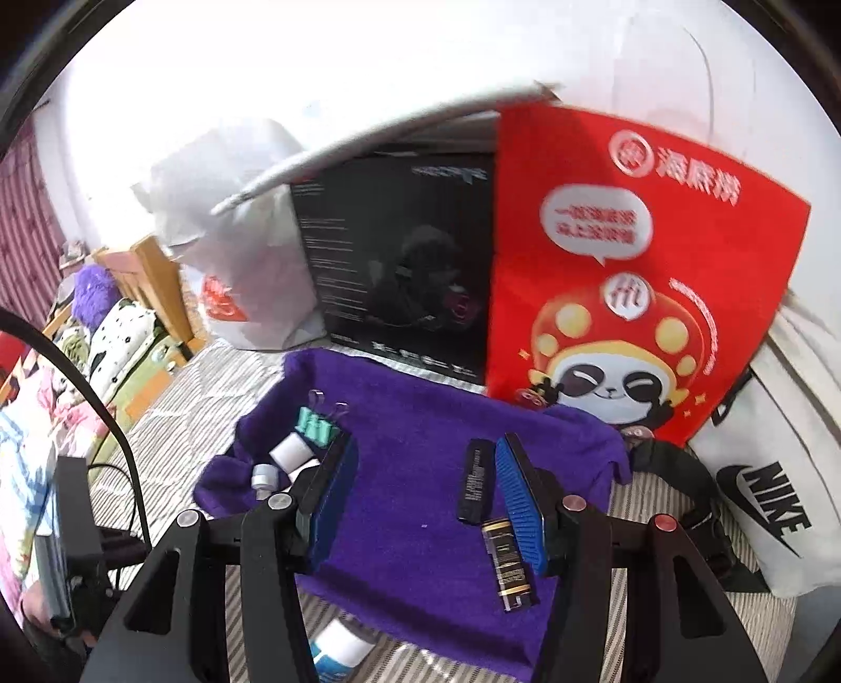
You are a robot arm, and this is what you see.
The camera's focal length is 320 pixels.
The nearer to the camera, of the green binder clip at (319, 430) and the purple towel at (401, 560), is the purple towel.
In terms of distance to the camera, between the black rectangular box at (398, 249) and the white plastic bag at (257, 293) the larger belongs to the white plastic bag.
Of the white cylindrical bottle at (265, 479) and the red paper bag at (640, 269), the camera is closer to the red paper bag.
